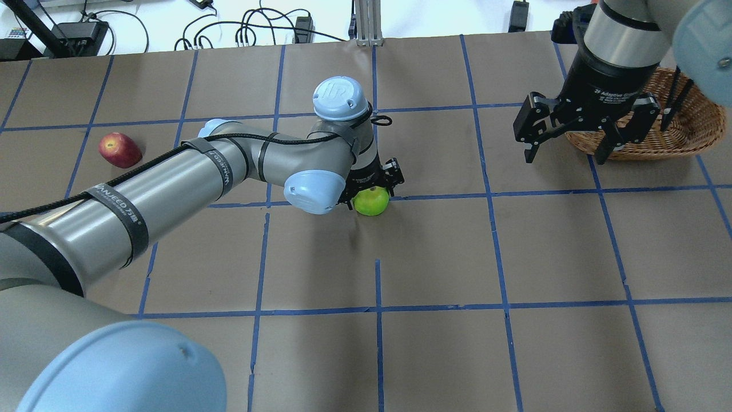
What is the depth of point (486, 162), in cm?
90.7
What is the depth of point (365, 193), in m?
0.813
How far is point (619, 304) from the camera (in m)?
0.767
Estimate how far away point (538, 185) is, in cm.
87.4
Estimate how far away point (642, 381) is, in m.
0.713
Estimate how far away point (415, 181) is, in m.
0.896
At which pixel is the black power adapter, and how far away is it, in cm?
(306, 23), 121.2 cm
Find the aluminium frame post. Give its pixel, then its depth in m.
(368, 12), 0.971 m
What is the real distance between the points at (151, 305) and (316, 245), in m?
0.353
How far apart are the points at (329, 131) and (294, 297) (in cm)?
38.7
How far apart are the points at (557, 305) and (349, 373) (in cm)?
41.7
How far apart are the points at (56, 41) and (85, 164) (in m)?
0.533
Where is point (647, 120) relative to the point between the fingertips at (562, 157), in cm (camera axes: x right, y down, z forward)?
5.7, -3.2, -8.3
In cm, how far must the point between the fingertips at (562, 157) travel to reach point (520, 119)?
10.6
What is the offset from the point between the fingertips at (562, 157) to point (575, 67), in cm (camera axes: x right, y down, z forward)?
-4.6, -7.9, -12.2
